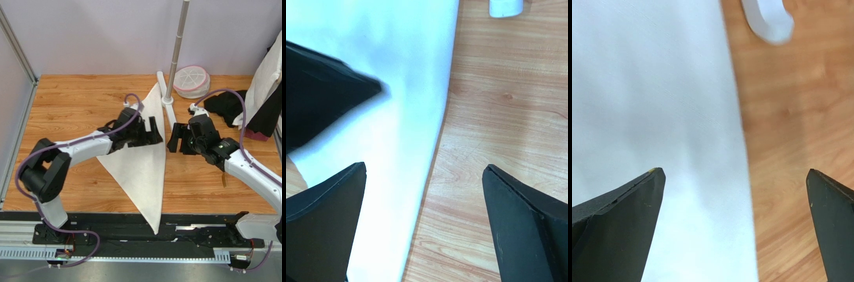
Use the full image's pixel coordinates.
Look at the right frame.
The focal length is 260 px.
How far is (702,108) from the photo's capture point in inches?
8.59

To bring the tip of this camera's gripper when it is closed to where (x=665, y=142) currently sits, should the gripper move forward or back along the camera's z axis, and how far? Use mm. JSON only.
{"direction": "forward", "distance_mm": 59}

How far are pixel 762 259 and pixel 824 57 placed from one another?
0.239 m

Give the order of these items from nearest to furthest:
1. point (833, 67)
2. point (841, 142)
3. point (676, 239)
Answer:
point (676, 239), point (833, 67), point (841, 142)

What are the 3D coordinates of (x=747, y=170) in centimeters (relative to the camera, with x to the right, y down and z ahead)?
(3.5, 2.9, 25.1)

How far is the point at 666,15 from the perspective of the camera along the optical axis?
19.3 centimetres

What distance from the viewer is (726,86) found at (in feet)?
0.741

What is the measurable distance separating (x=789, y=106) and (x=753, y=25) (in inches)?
3.57

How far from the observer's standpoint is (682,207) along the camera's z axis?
22.3 cm

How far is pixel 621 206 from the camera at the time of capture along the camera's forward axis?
97 millimetres

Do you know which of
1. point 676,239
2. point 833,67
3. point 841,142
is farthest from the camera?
point 841,142

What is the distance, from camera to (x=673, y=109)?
0.678ft

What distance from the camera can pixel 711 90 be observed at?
8.64 inches

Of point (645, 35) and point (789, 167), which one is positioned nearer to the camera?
point (645, 35)

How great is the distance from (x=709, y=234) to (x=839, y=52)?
25.1 centimetres

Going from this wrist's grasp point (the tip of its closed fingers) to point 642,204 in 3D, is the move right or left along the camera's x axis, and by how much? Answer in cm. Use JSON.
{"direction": "left", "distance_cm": 4.5}

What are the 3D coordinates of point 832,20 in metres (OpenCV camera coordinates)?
(0.134, -0.136, 0.275)

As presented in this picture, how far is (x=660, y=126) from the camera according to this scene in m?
0.204

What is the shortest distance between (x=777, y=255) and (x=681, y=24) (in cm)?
26.2

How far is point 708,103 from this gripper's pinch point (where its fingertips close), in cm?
9.1

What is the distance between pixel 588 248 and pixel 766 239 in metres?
0.236

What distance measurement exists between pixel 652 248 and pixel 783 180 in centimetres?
14.9

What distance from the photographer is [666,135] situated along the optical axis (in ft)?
0.680

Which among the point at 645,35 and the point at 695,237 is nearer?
the point at 645,35

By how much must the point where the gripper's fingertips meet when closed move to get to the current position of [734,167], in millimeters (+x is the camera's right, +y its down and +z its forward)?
(8, 4, 95)

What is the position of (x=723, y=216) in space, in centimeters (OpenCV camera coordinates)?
(1.0, 7.3, 24.5)

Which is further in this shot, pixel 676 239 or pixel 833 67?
pixel 833 67
